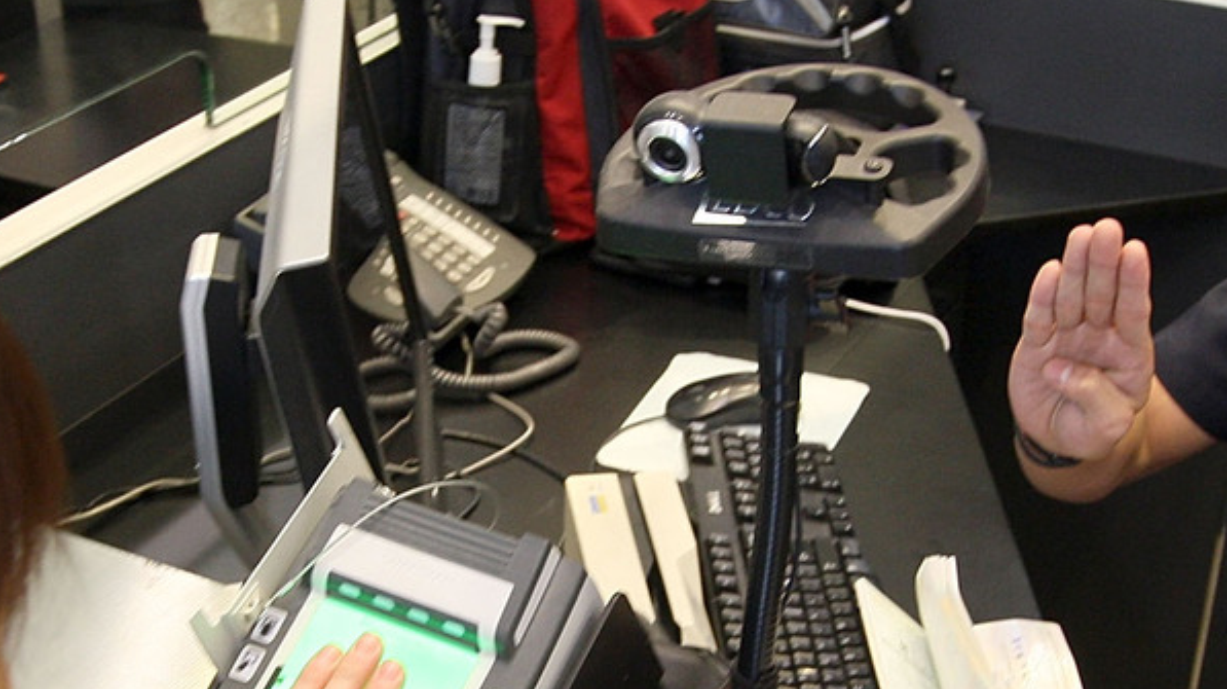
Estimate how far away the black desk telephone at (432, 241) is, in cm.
226.0
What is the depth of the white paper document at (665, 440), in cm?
205.3
